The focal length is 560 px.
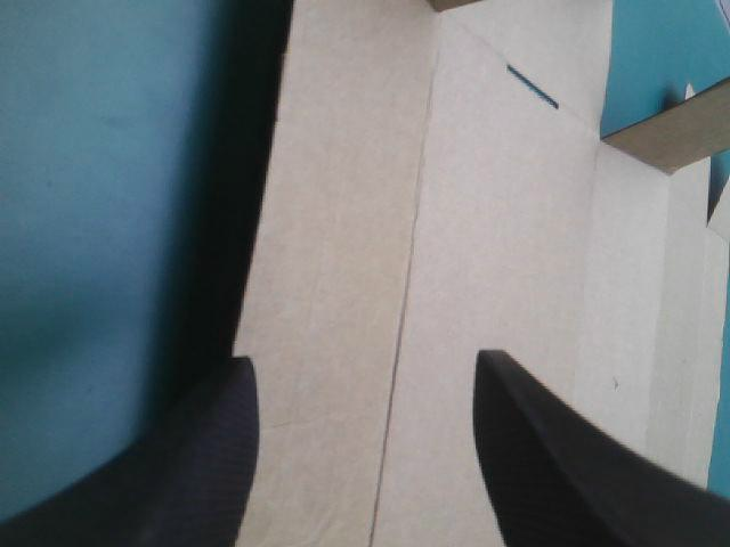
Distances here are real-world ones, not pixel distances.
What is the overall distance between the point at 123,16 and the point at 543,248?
0.764 ft

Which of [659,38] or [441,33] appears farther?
[659,38]

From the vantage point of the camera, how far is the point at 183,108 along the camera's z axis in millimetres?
160

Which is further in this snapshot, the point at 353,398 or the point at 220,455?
the point at 353,398

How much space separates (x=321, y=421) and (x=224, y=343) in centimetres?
5.1

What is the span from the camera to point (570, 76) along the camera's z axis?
0.315m

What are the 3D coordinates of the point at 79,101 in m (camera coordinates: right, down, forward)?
(-0.070, -0.036, 0.142)

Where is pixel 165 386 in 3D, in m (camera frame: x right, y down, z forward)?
(-0.055, 0.040, 0.161)

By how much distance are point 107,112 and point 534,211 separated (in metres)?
0.217

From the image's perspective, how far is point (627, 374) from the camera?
1.291ft

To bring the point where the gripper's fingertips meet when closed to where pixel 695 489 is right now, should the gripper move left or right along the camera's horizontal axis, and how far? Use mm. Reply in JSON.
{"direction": "right", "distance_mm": 39}

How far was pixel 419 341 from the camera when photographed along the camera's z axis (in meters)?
0.238

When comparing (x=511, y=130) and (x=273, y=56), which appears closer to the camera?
(x=273, y=56)

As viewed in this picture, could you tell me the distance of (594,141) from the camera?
0.339m

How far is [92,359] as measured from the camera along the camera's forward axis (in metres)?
0.147

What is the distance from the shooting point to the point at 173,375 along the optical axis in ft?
0.533

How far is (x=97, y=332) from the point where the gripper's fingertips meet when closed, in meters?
0.075

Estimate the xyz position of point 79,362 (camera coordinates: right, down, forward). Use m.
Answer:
(-0.071, 0.030, 0.144)

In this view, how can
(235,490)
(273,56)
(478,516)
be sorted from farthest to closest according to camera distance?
(478,516) → (273,56) → (235,490)

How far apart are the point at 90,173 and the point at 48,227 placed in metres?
0.017

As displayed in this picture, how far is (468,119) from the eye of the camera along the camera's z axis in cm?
25.3

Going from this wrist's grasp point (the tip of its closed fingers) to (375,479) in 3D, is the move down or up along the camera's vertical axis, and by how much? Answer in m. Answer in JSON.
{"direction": "down", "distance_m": 0.060}

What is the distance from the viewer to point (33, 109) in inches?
5.32

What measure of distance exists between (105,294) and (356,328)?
0.092m

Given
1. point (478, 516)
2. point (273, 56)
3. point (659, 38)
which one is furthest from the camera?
point (659, 38)

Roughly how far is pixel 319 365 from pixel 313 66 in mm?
103

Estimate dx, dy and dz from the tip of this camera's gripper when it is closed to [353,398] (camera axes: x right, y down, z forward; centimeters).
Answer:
(-0.5, 2.6, 9.1)
